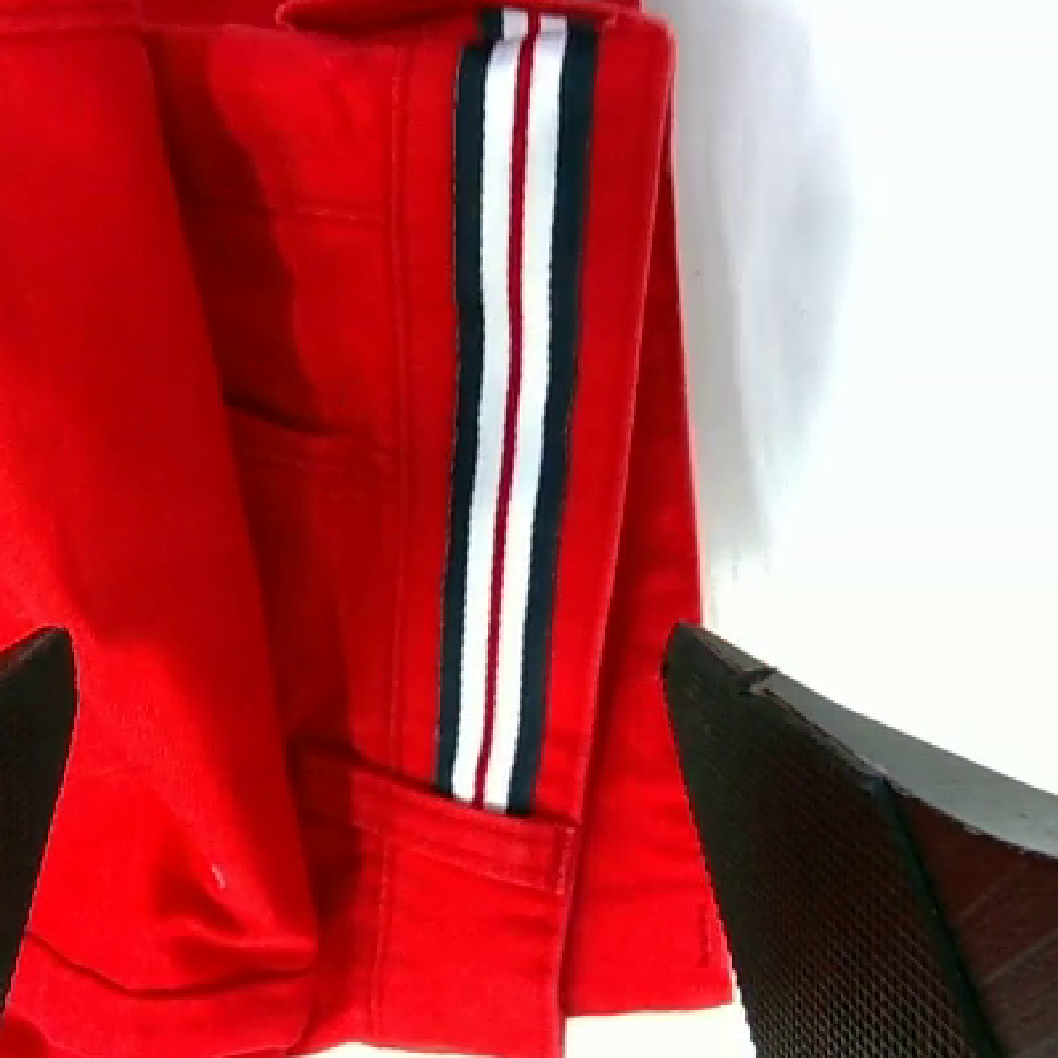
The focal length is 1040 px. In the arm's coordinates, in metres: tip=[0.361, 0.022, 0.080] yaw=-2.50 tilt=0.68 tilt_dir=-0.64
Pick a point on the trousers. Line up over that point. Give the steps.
Trousers: pixel (173, 285)
Spot straight below the gripper: (412, 587)
Offset right in the image ≈ -0.034 m
Offset up in the image ≈ 0.053 m
Image right, in the arm's axes = (cos(yaw), sin(yaw)) = (cos(-2.50), sin(-2.50)) = (-0.801, -0.598)
Image up, in the arm's axes = (-sin(yaw), cos(yaw)) = (0.598, -0.801)
Move = offset right × image right + offset up × image up = -0.034 × (-0.801, -0.598) + 0.053 × (0.598, -0.801) = (0.059, -0.022) m
New position = tip + move = (0.361, 0.022) + (0.059, -0.022) = (0.420, 0.000) m
Distance to move = √(0.059² + (-0.022)²) = 0.063 m
Lined up before moving (within 0.02 m)? 0.063 ≥ 0.02, so no
